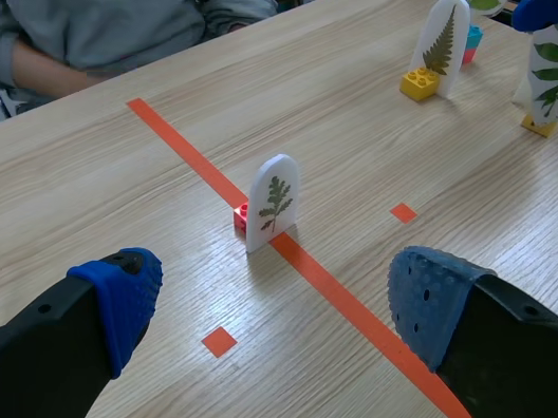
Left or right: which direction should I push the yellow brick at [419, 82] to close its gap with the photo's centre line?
left
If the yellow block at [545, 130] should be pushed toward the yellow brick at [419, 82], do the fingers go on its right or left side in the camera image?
right
